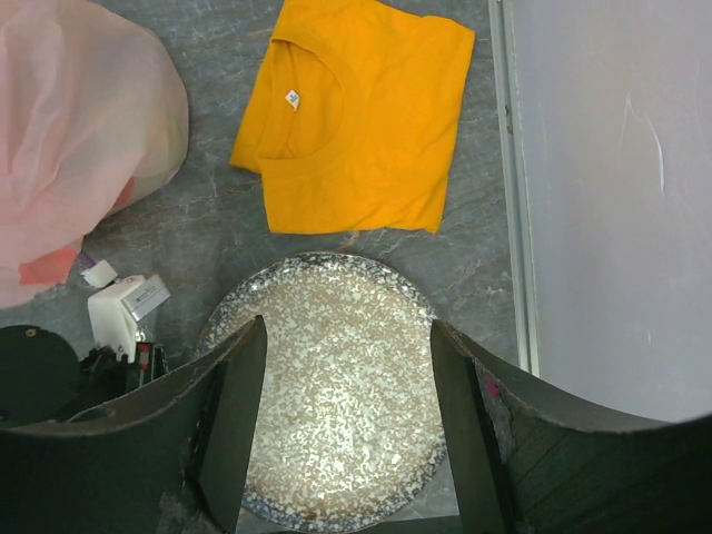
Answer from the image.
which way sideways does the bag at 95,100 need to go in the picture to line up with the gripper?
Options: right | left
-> right
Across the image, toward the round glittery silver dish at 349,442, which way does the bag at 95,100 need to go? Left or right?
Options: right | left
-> right
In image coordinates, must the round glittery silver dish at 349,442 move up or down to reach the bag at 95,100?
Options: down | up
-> up
